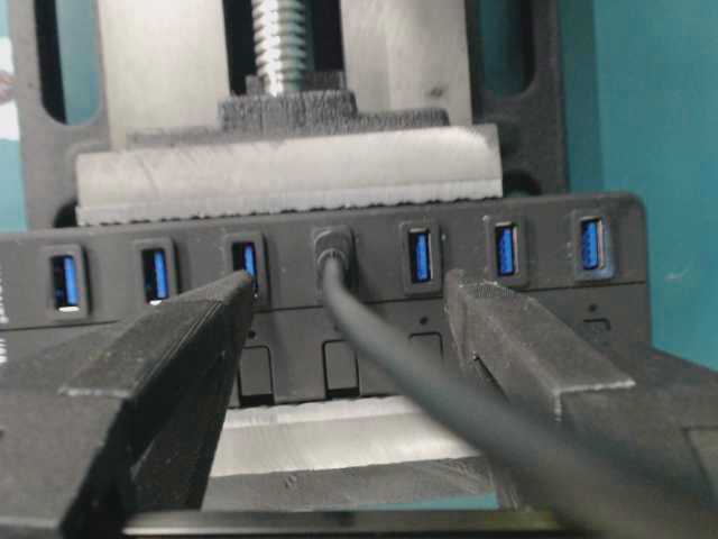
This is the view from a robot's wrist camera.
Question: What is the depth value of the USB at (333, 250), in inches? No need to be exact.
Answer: The USB at (333, 250) sits about 7 in away.

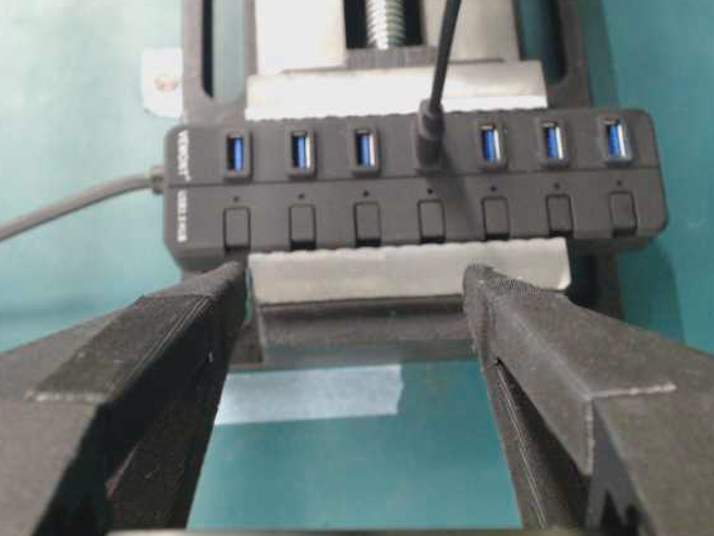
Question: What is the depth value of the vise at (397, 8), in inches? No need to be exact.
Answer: The vise at (397, 8) sits about 12 in away.

